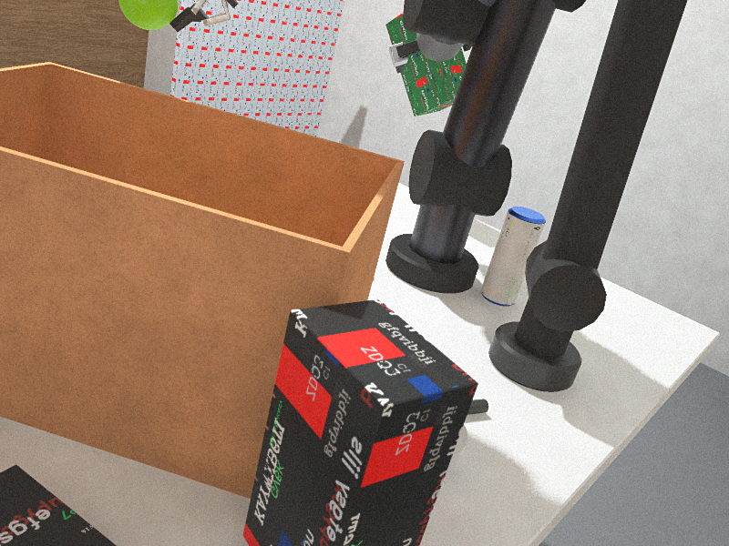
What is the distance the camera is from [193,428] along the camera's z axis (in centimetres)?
49.6

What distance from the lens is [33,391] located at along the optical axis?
0.51 m

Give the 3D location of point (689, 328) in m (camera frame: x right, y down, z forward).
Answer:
(0.498, 0.086, 1.024)

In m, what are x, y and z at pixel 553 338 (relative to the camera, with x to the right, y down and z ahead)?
(0.212, 0.074, 0.747)

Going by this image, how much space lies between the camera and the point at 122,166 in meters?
0.71

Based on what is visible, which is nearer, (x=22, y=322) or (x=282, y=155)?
(x=22, y=322)

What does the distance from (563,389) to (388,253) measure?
324 millimetres

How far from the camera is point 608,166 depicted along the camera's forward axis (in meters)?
0.67

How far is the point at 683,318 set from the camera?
1.06 meters

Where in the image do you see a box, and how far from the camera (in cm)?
(355, 431), 35.6 cm

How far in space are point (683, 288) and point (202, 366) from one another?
8.091 feet

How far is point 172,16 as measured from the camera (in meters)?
0.70

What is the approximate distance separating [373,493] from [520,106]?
264.7cm

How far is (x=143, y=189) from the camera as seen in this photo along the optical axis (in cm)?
43.4

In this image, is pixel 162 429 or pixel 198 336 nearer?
pixel 198 336

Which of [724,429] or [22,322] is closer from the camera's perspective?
[22,322]

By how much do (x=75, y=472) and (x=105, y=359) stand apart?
0.291 feet

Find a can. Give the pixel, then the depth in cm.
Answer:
(512, 256), 90.5 cm

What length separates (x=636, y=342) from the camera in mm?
934
